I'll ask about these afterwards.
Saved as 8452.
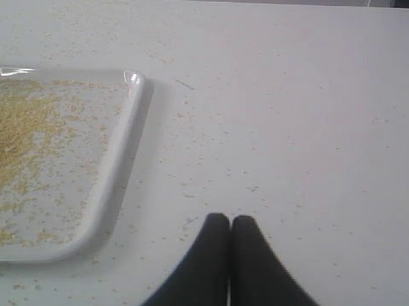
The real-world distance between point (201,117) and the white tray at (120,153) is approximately 94mm.
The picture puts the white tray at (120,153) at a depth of 393mm.
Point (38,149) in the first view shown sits 397mm from the camera.
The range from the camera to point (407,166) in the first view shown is 376mm.
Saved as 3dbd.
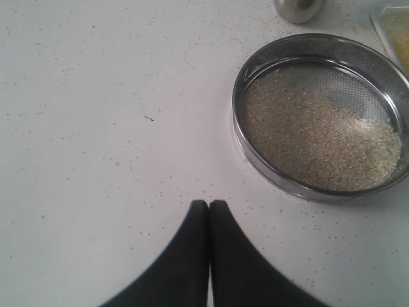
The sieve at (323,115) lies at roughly 292mm from the camera.
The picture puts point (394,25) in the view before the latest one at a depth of 596mm.
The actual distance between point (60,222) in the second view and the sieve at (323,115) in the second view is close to 252mm.
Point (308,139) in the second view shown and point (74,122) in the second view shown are 221mm apart.
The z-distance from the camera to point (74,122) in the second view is 294mm.
